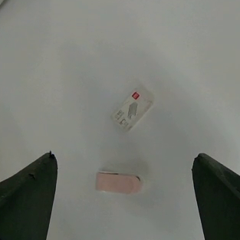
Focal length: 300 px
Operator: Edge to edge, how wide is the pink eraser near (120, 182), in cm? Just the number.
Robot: 2.5
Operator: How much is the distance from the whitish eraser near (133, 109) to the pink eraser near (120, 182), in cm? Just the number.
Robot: 10.0
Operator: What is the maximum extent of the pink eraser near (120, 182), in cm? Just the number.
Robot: 6.1
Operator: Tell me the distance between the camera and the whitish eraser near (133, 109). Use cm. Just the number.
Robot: 41.3
